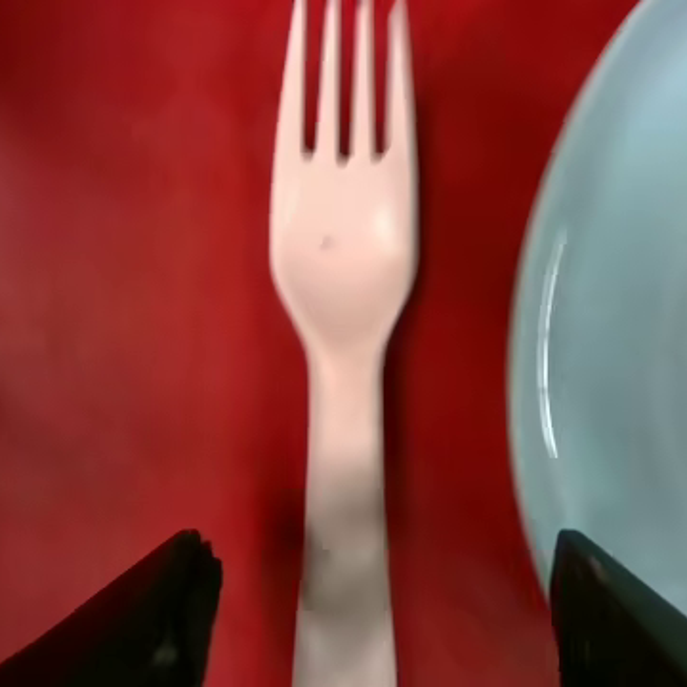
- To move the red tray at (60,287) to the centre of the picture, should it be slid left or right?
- right
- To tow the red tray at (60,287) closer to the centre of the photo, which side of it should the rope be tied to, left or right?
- right
